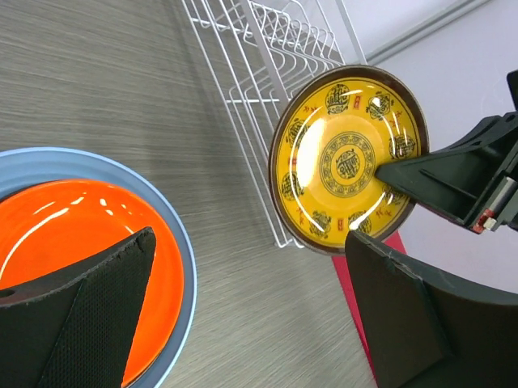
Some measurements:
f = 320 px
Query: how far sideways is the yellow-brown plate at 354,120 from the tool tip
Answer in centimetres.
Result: 8.0cm right, roughly.
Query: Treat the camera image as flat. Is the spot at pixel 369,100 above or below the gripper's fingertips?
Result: The spot at pixel 369,100 appears above the gripper's fingertips in the camera image.
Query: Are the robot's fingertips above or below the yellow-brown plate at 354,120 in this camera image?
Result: In the camera image, the robot's fingertips are below the yellow-brown plate at 354,120.
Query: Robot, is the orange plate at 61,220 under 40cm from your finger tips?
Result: yes
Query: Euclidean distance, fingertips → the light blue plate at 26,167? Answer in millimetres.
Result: The light blue plate at 26,167 is 178mm away.
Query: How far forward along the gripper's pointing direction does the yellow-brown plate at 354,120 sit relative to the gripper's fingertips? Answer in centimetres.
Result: Approx. 12.5cm.
